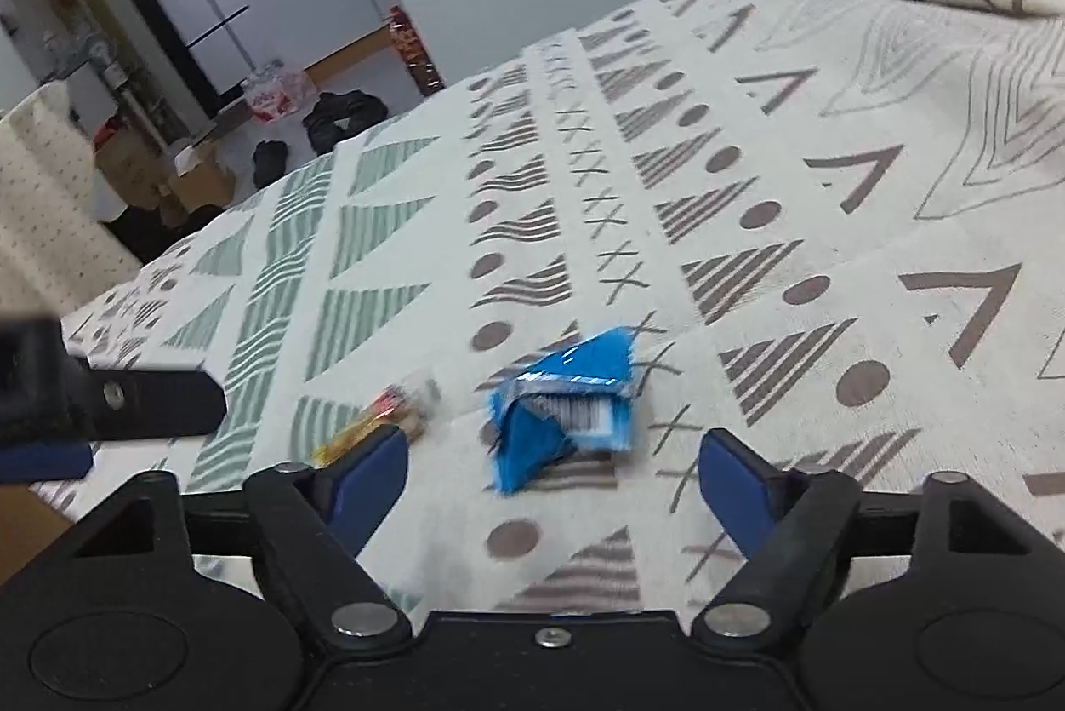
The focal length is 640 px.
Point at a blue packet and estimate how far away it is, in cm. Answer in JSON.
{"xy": [570, 400], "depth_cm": 19.9}
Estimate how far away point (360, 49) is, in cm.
246.6
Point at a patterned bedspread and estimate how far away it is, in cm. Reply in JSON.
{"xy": [886, 239], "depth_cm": 20.9}
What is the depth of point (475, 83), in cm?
48.0
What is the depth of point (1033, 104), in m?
0.181
